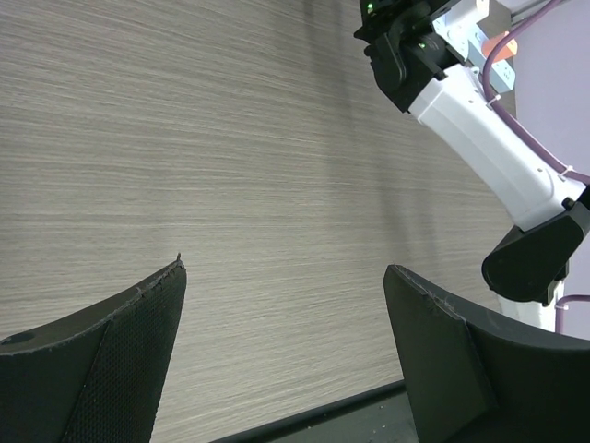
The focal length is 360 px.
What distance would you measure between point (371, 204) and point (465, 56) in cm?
32.7

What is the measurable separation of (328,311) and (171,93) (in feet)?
1.024

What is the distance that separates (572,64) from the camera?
2.420 ft

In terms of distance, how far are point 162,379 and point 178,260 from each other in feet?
0.716

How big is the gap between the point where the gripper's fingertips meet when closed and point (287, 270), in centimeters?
28.5

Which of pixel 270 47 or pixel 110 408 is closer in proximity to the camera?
pixel 110 408

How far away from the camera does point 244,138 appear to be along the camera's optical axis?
41.2 centimetres

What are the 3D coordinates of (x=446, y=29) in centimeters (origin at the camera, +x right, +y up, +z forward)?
(24.8, 31.8, 58.9)

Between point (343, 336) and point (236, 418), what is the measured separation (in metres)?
0.165

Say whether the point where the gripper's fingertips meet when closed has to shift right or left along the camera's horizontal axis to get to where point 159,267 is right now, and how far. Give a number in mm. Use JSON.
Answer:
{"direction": "left", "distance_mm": 130}

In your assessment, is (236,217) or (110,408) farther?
(236,217)

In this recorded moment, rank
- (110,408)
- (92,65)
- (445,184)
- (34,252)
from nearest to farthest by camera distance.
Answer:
(110,408)
(34,252)
(92,65)
(445,184)

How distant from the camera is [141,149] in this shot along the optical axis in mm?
350

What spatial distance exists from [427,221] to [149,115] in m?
0.434

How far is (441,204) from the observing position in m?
0.604

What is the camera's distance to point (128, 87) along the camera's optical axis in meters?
0.346

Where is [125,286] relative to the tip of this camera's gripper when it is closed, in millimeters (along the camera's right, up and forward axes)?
(-155, -40, 185)

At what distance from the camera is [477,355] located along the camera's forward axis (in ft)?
0.257

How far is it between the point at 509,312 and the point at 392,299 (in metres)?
0.348

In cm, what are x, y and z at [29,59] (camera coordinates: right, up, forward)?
(-22.6, 14.0, 30.5)

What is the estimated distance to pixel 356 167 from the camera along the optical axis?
50.3 cm

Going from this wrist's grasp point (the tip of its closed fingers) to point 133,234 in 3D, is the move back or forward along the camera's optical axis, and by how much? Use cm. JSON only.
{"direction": "forward", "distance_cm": 19.2}

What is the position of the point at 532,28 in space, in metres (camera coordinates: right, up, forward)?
(0.530, 0.437, 0.801)

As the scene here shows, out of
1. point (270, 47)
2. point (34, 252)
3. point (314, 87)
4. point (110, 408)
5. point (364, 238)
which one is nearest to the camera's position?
point (110, 408)

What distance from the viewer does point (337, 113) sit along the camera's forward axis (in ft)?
1.610

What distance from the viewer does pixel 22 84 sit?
301 mm

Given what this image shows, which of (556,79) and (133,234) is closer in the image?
(133,234)
